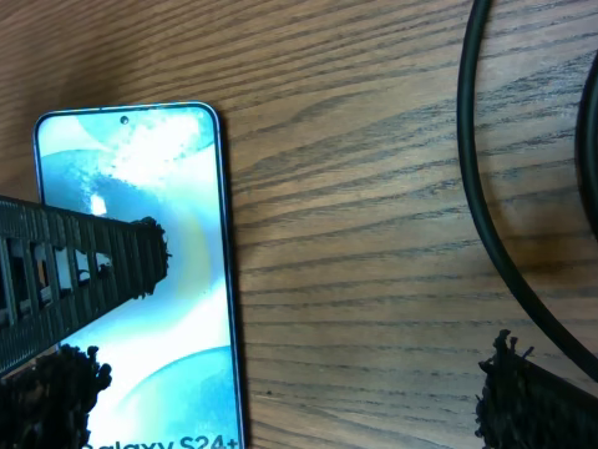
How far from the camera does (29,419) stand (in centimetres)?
7.1

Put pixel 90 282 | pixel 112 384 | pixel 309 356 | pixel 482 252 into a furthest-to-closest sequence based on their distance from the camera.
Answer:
pixel 112 384, pixel 309 356, pixel 482 252, pixel 90 282

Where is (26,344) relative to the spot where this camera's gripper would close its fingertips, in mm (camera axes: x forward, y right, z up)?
(4, -67, 4)

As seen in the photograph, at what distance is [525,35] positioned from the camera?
11.9 centimetres

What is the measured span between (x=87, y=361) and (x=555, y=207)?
0.13m

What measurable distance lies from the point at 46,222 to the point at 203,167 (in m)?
0.07

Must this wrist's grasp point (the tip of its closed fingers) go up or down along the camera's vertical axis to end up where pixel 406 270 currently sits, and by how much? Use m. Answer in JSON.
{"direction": "up", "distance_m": 0.018}

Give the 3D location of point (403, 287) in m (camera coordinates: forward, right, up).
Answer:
(0.143, 0.037, -0.022)

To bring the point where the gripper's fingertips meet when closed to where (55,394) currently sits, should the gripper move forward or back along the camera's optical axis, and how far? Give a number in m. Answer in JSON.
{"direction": "back", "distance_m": 0.017}

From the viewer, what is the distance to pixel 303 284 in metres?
0.16

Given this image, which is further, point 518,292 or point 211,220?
point 211,220

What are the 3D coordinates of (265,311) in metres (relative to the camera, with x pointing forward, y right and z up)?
(0.169, -0.014, -0.036)

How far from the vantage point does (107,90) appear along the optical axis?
198mm

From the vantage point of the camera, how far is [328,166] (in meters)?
0.15

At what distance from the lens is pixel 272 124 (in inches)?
6.28

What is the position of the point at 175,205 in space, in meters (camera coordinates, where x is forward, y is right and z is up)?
(0.168, -0.052, 0.008)

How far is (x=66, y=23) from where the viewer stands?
0.679 ft

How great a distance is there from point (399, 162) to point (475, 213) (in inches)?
1.18

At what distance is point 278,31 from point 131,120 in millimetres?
70

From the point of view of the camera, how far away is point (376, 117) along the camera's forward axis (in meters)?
0.14

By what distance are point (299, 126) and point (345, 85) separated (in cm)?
2.3

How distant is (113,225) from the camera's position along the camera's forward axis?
0.11 m

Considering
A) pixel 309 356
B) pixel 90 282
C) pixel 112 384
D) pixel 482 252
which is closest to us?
pixel 90 282

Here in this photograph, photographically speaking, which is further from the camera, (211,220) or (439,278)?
(211,220)

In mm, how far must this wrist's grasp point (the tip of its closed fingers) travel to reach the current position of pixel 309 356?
70

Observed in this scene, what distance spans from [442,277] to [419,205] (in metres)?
0.03

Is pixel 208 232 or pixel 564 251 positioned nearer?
pixel 564 251
